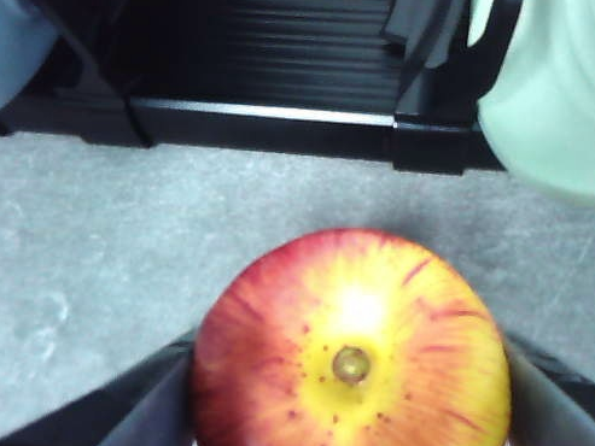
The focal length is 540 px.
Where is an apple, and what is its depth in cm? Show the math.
Position in the image: (349, 358)
Endpoints: (191, 377), (508, 377)
Size in the image = 508 − 191 = 317 px
Real size ≈ 6.2 cm
Distance from the camera = focal length × real size ÷ size in the image = 540 × 6.2 ÷ 317 = 10.6 cm
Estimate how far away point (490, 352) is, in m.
0.105
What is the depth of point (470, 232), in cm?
17.3
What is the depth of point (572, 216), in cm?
17.1
